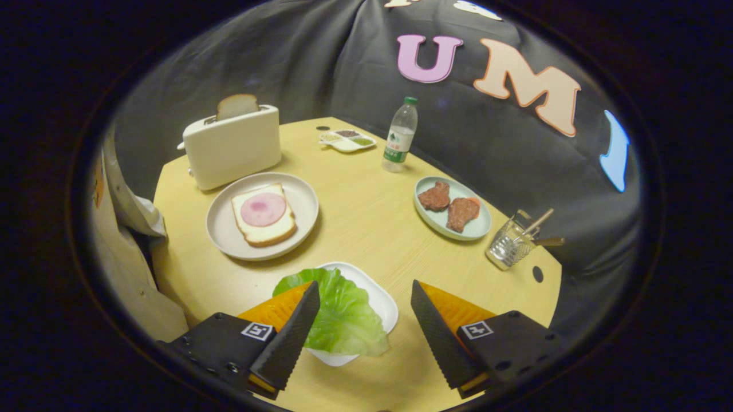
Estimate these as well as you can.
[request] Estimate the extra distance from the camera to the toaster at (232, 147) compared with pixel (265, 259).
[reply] 0.046m
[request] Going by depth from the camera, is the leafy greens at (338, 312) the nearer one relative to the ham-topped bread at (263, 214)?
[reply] yes
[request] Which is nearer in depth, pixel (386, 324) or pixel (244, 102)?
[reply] pixel (386, 324)
